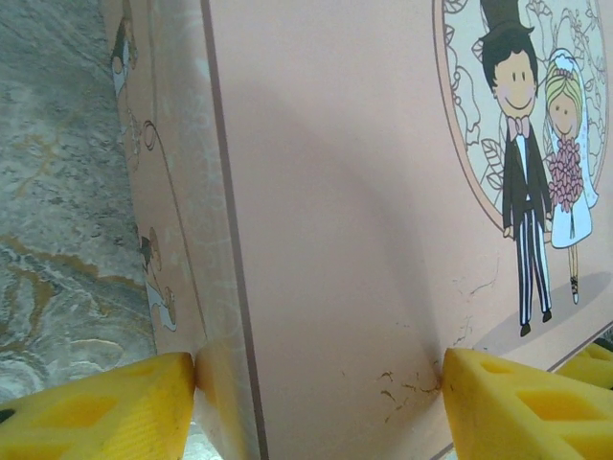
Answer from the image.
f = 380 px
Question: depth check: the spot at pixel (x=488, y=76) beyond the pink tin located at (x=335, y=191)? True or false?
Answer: true

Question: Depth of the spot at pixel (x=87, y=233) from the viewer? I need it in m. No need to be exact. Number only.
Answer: 0.13

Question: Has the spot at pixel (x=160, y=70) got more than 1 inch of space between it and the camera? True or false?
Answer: true

